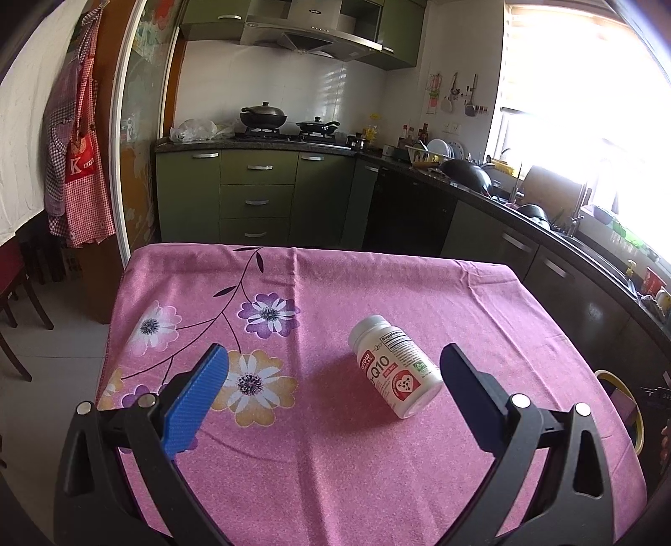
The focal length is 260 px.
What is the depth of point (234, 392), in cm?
17.2
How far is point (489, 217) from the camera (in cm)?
80.0
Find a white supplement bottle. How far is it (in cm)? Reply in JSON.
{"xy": [390, 359], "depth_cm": 17.6}
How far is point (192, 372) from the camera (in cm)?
8.1
